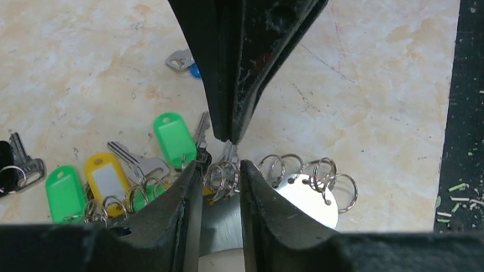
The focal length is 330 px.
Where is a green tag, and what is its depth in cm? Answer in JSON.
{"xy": [66, 200], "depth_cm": 20.5}
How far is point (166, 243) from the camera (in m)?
0.060
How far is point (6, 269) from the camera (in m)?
0.032
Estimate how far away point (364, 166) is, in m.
0.210
